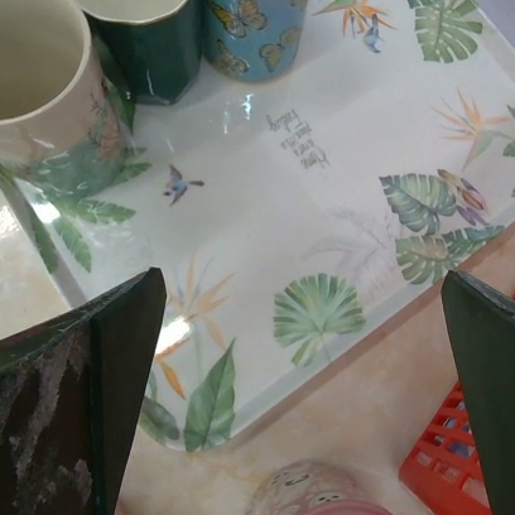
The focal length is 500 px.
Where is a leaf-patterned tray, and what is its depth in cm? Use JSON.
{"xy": [301, 202], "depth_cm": 39.9}
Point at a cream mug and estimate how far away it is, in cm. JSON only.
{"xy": [9, 78], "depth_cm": 31.2}
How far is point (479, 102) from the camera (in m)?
0.464
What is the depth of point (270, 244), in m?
0.384
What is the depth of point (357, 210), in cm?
40.7
